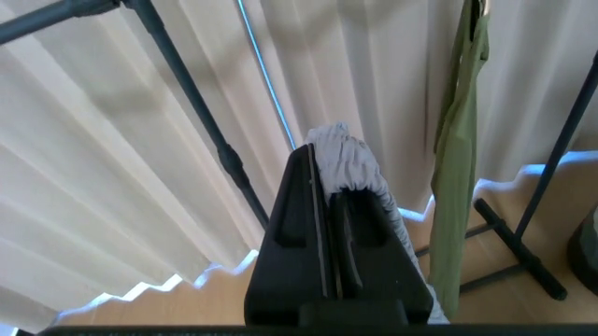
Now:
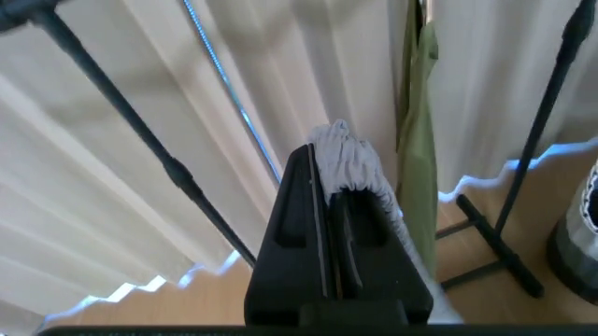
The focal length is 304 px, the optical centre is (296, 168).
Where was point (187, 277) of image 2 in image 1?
[203, 277]
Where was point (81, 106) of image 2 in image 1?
[126, 97]
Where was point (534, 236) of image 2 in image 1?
[554, 240]
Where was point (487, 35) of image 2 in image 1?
[521, 37]
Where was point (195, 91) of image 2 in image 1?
[236, 86]
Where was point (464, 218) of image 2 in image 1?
[483, 222]
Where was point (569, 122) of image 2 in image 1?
[591, 127]
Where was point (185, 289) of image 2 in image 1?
[201, 289]
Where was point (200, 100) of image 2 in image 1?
[239, 95]
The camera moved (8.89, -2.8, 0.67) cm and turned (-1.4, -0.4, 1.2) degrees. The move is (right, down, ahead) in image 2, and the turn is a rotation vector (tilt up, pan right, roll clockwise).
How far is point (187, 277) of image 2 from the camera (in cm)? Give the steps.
Match in image 1: (203, 277)
Lens distortion: small
Corrected for the turn = (203, 277) rotated by (1.4, 0.4, -1.2) degrees = (208, 270)
Parallax in x = 208 − 187 = 21 px
Pixels from centre = 208 − 296 = -88 px
Depth = (focal length × move right − pixels from centre × move ahead) / parallax = (304 × 8.89 − (-88) × 0.67) / 21 = (2702.56 − (-58.96)) / 21 = 2761.52 / 21 = 131.5 cm
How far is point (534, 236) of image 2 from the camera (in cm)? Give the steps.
Match in image 1: (554, 240)
Lens distortion: small
Corrected for the turn = (554, 240) rotated by (1.4, 0.4, -1.2) degrees = (558, 227)
Parallax in x = 558 − 534 = 24 px
Pixels from centre = 558 − 296 = 262 px
Depth = (focal length × move right − pixels from centre × move ahead) / parallax = (304 × 8.89 − 262 × 0.67) / 24 = (2702.56 − 175.54) / 24 = 2527.02 / 24 = 105.3 cm
